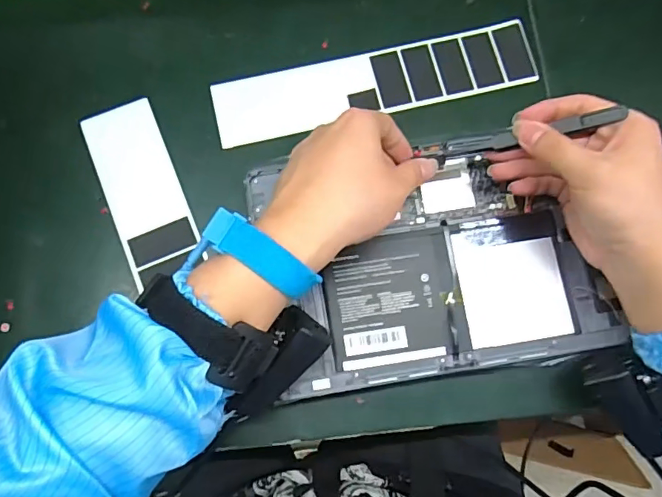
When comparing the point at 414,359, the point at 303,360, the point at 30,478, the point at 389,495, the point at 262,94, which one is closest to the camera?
the point at 30,478

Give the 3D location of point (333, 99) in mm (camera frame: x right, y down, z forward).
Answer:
(2, -124, 419)

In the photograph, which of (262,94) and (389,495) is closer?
(262,94)

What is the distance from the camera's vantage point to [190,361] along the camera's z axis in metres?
0.25

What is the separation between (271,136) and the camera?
413mm

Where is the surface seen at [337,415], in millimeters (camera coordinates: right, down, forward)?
(5, 122, 370)

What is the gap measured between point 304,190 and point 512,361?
19.3 cm

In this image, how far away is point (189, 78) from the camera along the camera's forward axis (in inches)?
16.53

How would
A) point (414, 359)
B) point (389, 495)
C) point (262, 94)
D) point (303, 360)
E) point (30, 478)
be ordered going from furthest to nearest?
point (389, 495) → point (262, 94) → point (414, 359) → point (303, 360) → point (30, 478)

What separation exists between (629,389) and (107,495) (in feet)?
1.03

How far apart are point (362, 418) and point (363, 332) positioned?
0.217 feet

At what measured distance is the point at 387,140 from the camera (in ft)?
1.15

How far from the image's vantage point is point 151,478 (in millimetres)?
259

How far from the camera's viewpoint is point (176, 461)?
26.2 centimetres

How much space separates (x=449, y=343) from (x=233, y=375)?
0.523 feet

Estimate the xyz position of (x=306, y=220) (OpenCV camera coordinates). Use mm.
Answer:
(-13, -15, 274)

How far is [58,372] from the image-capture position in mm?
249

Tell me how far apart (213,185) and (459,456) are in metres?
0.36

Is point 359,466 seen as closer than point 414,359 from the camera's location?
No

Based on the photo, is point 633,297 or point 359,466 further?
point 359,466

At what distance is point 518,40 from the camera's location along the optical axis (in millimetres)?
429

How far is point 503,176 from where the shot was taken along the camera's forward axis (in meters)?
0.35

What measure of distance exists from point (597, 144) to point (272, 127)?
23.9 centimetres
